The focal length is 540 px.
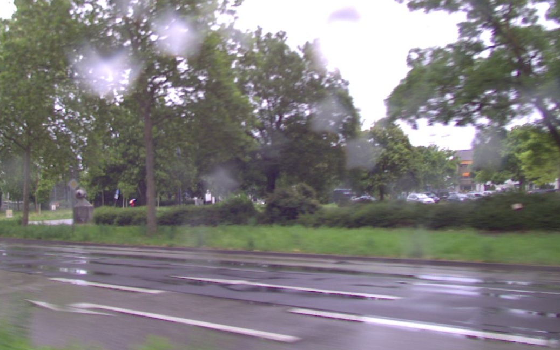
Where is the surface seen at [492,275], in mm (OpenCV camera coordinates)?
(4904, 2311, 13342)

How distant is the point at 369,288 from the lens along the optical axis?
953 centimetres

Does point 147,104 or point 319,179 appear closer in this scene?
point 147,104

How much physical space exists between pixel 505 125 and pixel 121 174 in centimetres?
3691

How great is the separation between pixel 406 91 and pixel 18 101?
53.4 feet

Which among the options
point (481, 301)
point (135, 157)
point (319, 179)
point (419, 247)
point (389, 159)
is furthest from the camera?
point (389, 159)

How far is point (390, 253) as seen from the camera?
14.9 meters

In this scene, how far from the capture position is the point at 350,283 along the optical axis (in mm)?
10217

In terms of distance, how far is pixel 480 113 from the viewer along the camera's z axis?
27723 millimetres

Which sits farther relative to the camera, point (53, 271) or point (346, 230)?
point (346, 230)

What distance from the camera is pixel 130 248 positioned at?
20255 mm

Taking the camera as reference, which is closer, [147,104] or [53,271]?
[53,271]

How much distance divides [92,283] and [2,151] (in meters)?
29.6

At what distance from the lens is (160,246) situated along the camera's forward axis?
1963 centimetres

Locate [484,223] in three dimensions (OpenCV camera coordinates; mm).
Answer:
(8049, 1922, 22796)

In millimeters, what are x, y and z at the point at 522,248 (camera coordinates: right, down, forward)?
(5692, 1731, 13699)

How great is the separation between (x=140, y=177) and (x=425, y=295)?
46.6 metres

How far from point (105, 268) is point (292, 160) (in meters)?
18.1

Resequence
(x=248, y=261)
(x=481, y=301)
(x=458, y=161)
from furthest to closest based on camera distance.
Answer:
(x=458, y=161) > (x=248, y=261) > (x=481, y=301)

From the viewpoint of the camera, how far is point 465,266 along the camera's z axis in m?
13.4

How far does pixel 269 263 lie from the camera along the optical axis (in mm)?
14280

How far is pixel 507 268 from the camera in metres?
13.0

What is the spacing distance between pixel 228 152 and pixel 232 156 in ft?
5.24
